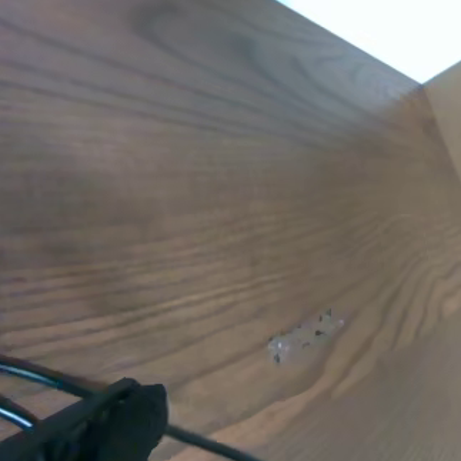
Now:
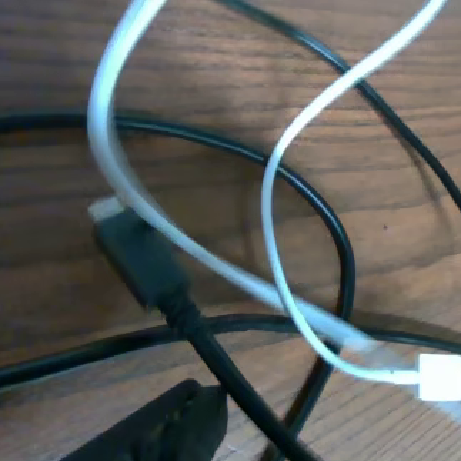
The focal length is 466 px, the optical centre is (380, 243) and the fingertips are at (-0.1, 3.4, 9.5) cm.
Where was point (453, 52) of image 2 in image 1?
[204, 242]
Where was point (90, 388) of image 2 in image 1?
out of view
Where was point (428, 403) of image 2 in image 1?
out of view
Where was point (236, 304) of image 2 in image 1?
out of view
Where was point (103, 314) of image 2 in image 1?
out of view
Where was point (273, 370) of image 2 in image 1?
out of view
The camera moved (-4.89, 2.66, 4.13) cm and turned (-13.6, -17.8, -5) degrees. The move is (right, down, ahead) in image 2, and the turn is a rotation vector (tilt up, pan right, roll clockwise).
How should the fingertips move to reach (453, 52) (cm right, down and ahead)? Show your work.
In image 1: (204, 242)
Lens distortion: small
Corrected for the turn = (204, 242) rotated by (13.6, 17.8, 5) degrees = (359, 123)
Parallax in x = 359 − 453 = -94 px
Pixels from centre = 359 − 380 = -21 px
Depth = (focal length × move right − pixels from centre × move ahead) / parallax = (466 × (-4.89) − (-21) × 4.13) / (-94) = (-2278.74 − (-86.73)) / (-94) = -2192.01 / (-94) = 23.3 cm
Right of the camera = (x − centre x) × depth / focal length = (453 − 380) × 23.3 / 466 = 3.7 cm
Down from the camera = (y − centre y) × depth / focal length = (52 − 243) × 23.3 / 466 = -9.6 cm
From the fingertips = (right, down, depth) − fingertips = (3.7, -9.6, 23.3) − (-0.1, 3.4, 9.5) = (3.8, -13.0, 13.8) cm
Between the fingers? no
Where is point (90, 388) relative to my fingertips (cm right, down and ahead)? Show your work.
In image 1: out of view, so can't triangulate
Estimated depth ≈ 11.4 cm
Right of the camera = (x − centre x) × depth / focal length = (90 − 380) × 11.4 / 466 = -7.1 cm
Down from the camera = (y − centre y) × depth / focal length = (388 − 243) × 11.4 / 466 = 3.5 cm
From the fingertips = (right, down, depth) − fingertips = (-7.1, 3.5, 11.4) − (-0.1, 3.4, 9.5) = (-7.0, 0.1, 1.9) cm
Between the fingers? no
